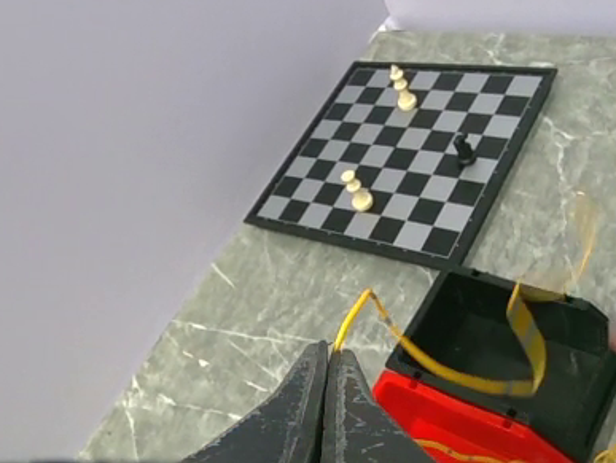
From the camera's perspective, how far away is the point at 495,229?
0.684m

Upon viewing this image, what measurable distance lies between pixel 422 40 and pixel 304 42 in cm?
18.5

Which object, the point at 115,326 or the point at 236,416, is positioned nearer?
the point at 236,416

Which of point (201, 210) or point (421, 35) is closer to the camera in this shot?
point (201, 210)

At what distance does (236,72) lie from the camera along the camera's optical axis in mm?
836

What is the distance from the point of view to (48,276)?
27.29 inches

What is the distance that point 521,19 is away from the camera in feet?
2.961

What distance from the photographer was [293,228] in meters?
0.798

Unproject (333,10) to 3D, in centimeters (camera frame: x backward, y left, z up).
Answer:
(-94.7, -3.9, 32.4)

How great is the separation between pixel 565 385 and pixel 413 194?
29.5 centimetres

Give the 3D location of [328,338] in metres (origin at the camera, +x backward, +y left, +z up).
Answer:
(-0.692, -0.024, -0.120)

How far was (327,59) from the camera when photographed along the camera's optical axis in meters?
0.957

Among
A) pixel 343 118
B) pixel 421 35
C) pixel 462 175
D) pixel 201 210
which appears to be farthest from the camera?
pixel 421 35

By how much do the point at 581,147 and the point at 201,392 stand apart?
0.524 m

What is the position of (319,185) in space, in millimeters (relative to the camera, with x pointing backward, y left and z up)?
(-825, -16, 59)

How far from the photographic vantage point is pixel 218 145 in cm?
83.3

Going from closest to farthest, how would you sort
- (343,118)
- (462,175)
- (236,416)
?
1. (236,416)
2. (462,175)
3. (343,118)

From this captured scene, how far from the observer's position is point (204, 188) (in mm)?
829

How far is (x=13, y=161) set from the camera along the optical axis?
2.127 feet

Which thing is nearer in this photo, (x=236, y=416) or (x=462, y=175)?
(x=236, y=416)

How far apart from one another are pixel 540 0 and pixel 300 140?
1.257 ft

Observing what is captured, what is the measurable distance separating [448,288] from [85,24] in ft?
1.505

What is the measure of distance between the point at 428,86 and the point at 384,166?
14.5cm
